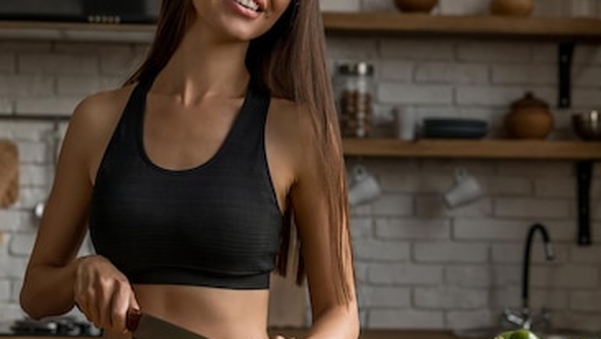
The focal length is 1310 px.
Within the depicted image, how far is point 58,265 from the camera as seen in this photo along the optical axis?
247cm

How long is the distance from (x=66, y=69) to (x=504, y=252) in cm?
173

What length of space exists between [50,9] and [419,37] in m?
1.41

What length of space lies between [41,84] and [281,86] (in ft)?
7.82

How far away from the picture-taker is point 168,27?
8.20 ft

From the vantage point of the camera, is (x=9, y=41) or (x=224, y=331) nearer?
(x=224, y=331)

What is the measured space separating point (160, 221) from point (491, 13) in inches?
105

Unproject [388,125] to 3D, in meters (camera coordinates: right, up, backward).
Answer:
(0.32, 0.16, -4.79)

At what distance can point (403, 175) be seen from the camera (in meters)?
4.83

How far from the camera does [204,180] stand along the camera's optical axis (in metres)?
2.35

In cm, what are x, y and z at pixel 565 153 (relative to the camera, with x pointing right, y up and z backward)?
(93, 5, -462)

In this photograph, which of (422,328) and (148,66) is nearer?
(148,66)

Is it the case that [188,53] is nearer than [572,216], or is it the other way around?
[188,53]

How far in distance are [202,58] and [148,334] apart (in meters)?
0.67

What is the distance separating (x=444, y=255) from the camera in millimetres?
4813

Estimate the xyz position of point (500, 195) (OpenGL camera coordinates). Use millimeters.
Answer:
(735, -94, -4855)

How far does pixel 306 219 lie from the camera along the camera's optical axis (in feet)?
7.97

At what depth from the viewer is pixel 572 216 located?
4.88 m

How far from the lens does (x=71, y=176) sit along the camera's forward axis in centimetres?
247

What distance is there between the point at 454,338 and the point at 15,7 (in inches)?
71.5

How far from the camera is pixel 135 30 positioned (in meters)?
4.29
